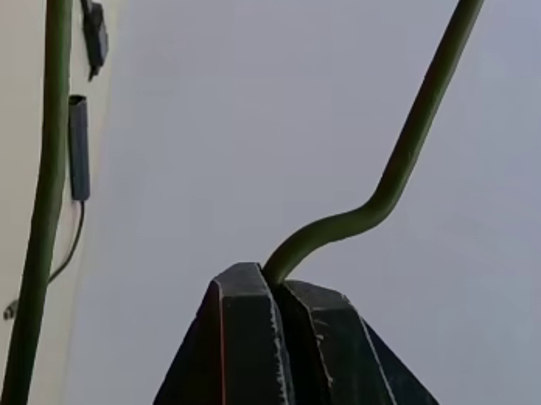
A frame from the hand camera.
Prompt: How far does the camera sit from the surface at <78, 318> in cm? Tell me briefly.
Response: That's 60.9 cm.

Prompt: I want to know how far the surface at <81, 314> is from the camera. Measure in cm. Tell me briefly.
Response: I'd estimate 60.9 cm.

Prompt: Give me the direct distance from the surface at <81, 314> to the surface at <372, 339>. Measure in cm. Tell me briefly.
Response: Estimated: 58.2 cm.

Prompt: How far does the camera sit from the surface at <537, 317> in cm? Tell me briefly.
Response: 60.7 cm, roughly.

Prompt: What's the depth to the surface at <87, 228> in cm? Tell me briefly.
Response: Somewhere near 60.9 cm.

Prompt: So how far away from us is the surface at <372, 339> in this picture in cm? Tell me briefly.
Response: It's 7.3 cm away.

